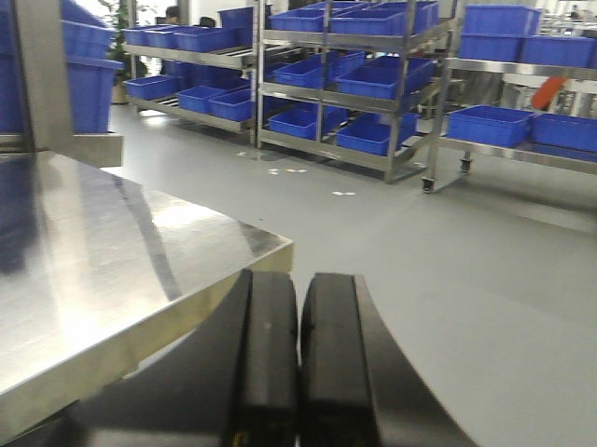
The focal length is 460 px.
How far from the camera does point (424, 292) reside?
182.2 cm

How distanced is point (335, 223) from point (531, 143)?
1.386m

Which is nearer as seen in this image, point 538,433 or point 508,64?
point 538,433

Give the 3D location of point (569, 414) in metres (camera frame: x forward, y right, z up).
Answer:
(1.251, 0.757, -0.571)

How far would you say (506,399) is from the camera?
130.0 centimetres

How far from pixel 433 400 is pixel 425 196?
297.7 centimetres

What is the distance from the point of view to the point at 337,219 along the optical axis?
2531 mm

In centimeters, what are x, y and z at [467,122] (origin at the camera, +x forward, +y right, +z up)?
(286.8, 110.7, 50.3)

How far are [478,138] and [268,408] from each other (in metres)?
3.033

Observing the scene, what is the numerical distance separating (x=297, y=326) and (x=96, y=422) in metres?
0.047

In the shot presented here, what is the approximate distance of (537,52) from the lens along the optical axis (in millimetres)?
2549

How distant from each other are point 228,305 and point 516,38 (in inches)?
115.78

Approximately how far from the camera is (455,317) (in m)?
1.670

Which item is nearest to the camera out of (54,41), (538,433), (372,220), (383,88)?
(54,41)

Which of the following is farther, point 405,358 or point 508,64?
point 508,64

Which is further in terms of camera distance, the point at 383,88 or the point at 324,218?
the point at 383,88

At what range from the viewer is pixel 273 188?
9.843ft

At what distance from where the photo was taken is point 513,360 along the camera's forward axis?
57.37 inches

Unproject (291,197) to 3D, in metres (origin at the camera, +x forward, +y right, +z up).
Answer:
(2.851, 0.019, 0.036)

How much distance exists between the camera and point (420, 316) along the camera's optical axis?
1.670 metres

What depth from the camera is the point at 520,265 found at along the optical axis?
2.067 metres

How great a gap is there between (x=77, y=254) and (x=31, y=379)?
0.175 meters

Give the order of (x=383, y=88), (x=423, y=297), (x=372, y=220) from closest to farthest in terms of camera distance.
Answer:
(x=423, y=297)
(x=372, y=220)
(x=383, y=88)
